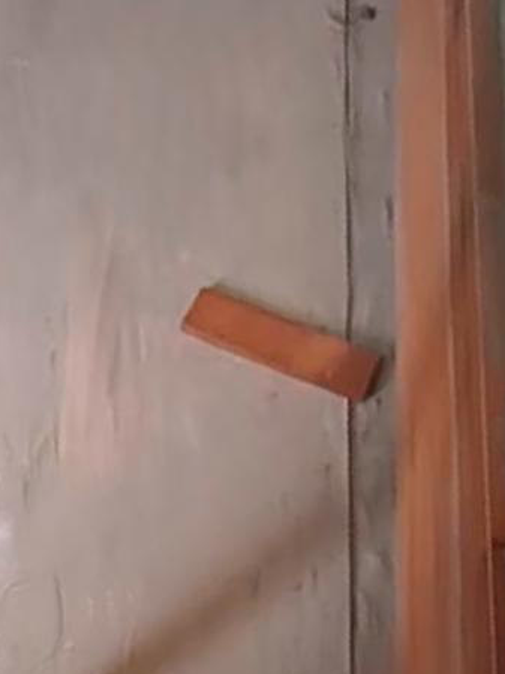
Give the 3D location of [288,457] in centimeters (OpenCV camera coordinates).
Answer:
(4.0, 13.4, 120.5)

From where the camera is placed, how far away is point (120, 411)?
1.27m

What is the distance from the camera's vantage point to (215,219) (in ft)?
4.63

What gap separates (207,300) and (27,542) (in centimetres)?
35.9

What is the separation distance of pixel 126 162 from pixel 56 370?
322 millimetres

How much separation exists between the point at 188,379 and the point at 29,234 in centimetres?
29.8

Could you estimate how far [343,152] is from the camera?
57.09 inches

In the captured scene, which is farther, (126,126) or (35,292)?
(126,126)

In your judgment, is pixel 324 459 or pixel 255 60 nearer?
pixel 324 459

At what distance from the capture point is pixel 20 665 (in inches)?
43.61

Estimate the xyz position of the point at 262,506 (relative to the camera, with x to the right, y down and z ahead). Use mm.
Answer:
(11, 186, 1180)

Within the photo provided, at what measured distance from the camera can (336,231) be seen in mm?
1388

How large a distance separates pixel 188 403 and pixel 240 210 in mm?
287

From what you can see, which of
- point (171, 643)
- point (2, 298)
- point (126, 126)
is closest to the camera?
point (171, 643)

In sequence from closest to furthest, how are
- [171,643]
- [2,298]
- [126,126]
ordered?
[171,643]
[2,298]
[126,126]

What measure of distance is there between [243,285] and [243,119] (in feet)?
0.86

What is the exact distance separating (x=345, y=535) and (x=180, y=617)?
0.20 metres

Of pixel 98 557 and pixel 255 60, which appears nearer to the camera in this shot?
pixel 98 557

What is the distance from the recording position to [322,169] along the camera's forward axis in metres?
1.44

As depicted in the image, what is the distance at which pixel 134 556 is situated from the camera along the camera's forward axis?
3.814 feet

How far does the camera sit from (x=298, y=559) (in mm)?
1154

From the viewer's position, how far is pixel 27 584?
1149 millimetres

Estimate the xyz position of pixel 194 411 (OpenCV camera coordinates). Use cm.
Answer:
(-6.7, 8.6, 125.7)
